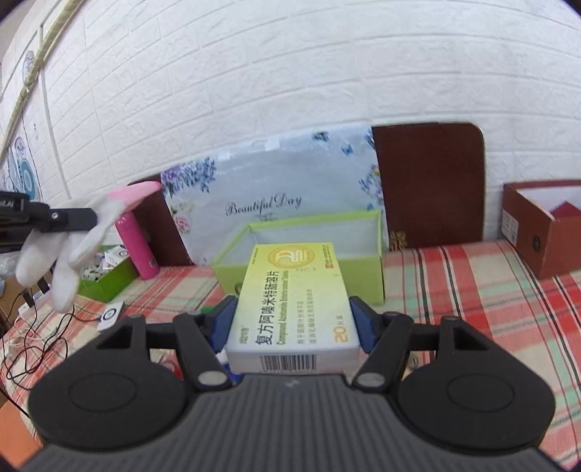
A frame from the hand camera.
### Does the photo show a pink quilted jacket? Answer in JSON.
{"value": false}

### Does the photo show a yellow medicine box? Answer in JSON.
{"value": true}

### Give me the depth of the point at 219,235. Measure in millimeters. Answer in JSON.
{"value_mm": 610}

